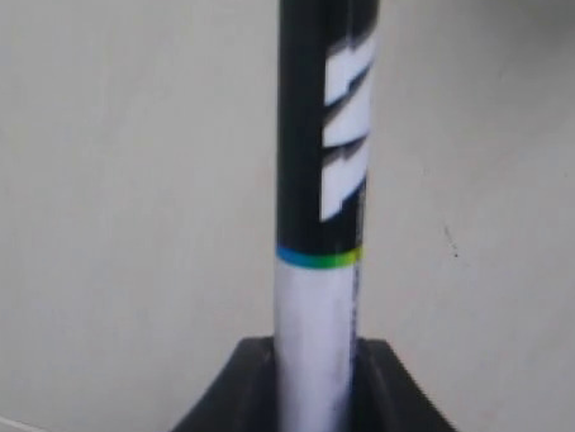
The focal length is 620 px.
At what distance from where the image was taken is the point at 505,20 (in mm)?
214

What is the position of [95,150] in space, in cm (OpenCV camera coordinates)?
(-8.6, -3.0, 28.6)

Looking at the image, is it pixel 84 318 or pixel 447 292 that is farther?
pixel 84 318

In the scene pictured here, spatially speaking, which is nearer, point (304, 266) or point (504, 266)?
point (304, 266)

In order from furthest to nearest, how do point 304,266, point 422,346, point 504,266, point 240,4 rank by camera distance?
point 422,346, point 504,266, point 240,4, point 304,266

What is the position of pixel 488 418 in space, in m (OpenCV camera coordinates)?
(0.108, 0.109, 0.332)

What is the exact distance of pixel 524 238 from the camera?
10.32 inches

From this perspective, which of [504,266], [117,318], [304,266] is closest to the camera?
[304,266]

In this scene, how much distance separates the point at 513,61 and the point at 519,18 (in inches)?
0.60

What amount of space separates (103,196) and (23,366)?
15.4cm

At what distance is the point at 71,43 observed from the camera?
0.258 m

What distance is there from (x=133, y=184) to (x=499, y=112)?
164 millimetres

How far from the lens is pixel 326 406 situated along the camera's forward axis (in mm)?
104

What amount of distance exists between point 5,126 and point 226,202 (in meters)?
0.104

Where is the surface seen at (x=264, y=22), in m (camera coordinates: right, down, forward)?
(-0.009, -0.073, 0.235)

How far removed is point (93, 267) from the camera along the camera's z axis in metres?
0.329

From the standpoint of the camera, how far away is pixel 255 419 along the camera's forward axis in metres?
0.087

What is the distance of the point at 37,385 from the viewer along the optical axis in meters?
0.399

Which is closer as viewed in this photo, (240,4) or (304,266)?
(304,266)

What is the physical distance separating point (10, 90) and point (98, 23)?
2.21 inches

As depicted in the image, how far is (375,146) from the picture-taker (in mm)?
252

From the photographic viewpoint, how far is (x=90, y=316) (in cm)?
35.1

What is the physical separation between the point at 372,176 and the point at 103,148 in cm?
12.1
